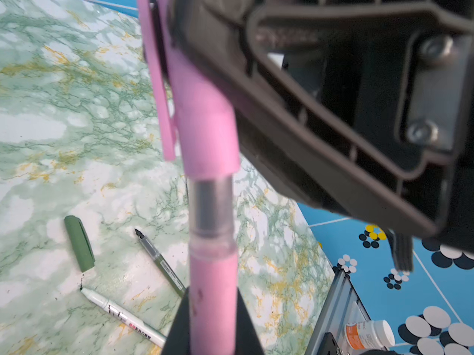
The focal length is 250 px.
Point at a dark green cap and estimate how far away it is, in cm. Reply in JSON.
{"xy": [73, 223], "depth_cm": 27.1}
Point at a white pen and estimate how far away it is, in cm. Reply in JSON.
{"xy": [108, 306], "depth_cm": 26.1}
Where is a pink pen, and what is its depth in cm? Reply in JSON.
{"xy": [203, 124], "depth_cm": 5.1}
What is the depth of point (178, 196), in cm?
40.3
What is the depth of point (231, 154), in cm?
5.4
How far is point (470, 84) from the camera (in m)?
0.066
